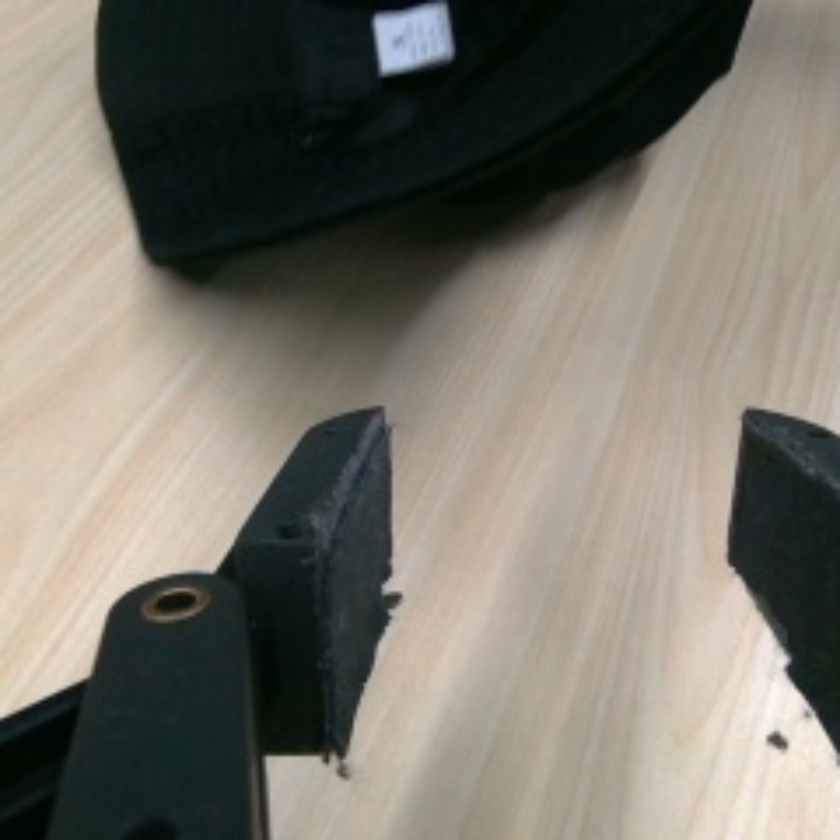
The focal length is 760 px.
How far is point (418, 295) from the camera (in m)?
0.243
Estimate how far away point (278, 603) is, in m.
0.073
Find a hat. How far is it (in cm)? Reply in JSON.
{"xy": [302, 113], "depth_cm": 24.3}
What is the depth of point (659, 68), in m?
0.241
